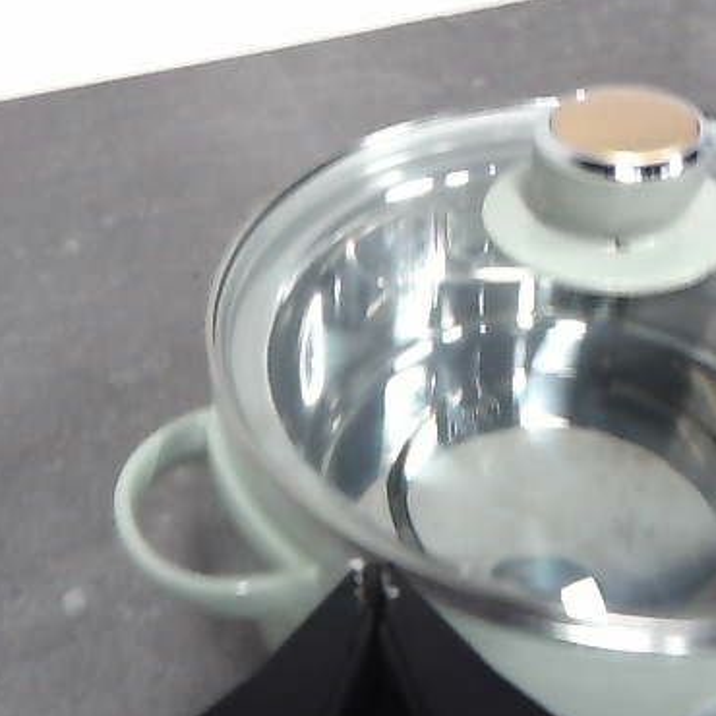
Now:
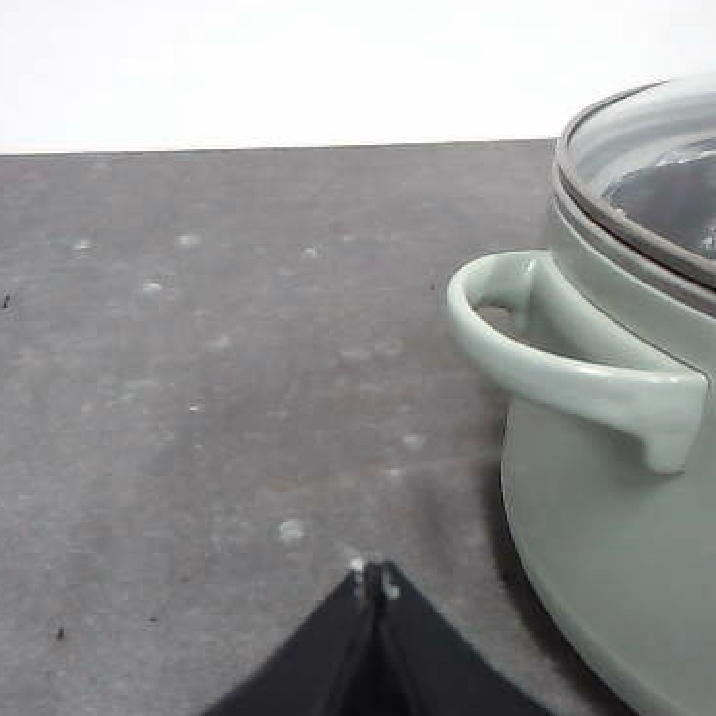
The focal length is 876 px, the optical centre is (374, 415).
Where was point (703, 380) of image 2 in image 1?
[312, 573]
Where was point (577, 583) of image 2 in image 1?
hidden
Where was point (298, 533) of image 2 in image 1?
[82, 602]
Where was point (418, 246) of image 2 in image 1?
[180, 221]
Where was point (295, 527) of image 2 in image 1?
[78, 596]
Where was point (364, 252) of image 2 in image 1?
[126, 238]
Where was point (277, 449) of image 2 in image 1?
[56, 509]
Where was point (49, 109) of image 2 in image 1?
out of view
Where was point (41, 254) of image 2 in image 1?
out of view
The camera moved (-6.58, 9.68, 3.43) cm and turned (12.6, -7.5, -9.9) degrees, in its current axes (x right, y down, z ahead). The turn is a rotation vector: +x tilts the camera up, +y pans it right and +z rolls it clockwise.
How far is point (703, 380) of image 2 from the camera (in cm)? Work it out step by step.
In image 1: (312, 573)
Lens distortion: small
Corrected for the turn = (312, 573) rotated by (-12.6, 7.5, 9.9) degrees = (381, 778)
Parallax in y = 778 - 380 = 398 px
Pixels from centre = 778 - 415 = 363 px
Depth = (focal length * move down - pixels from centre * move ahead) / parallax = (876 * 9.68 - 363 * 3.43) / 398 = (8479.68 - 1245.09) / 398 = 7234.59 / 398 = 18.2 cm
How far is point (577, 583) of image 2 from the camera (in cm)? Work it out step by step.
In image 1: hidden, so can't triangulate
Estimated depth: about 24.4 cm
